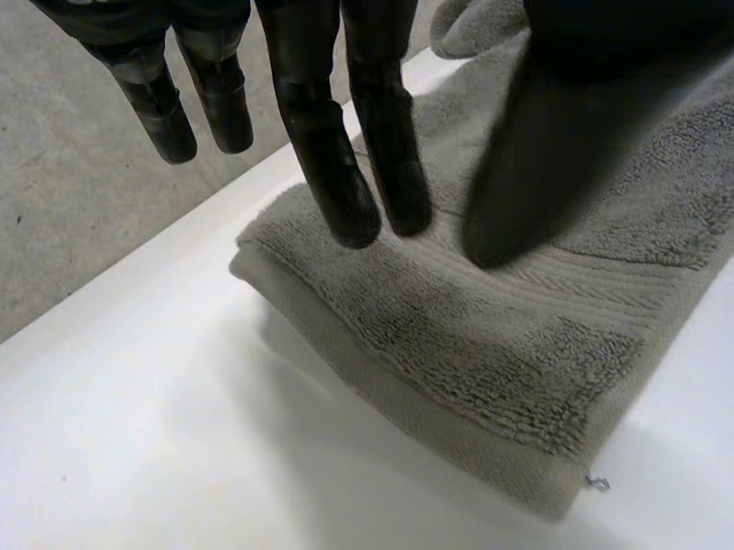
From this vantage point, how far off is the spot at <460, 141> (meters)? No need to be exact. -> 0.28 m.
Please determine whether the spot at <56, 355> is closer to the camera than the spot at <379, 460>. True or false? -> False.
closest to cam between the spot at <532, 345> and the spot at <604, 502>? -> The spot at <604, 502>.
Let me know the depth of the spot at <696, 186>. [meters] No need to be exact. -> 0.18 m.
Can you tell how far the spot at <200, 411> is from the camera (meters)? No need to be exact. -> 0.23 m.
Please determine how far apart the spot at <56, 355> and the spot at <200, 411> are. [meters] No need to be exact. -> 0.25 m.
